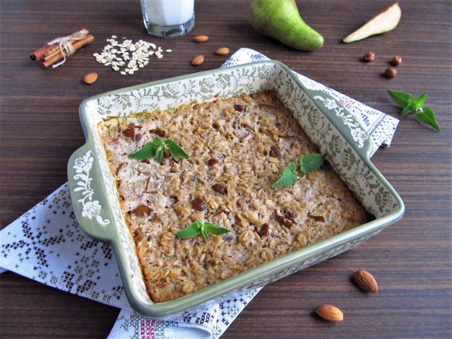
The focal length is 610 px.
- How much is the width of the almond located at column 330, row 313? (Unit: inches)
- 0.5 inches
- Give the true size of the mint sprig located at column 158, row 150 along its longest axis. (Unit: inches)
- 1.9 inches
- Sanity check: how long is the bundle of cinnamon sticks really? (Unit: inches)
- 2.8 inches
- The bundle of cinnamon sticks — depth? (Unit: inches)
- 26.3 inches
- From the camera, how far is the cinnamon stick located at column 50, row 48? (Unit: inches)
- 26.4 inches
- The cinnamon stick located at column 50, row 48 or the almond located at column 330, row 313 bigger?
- the cinnamon stick
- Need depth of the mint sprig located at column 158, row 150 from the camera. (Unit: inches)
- 21.0 inches
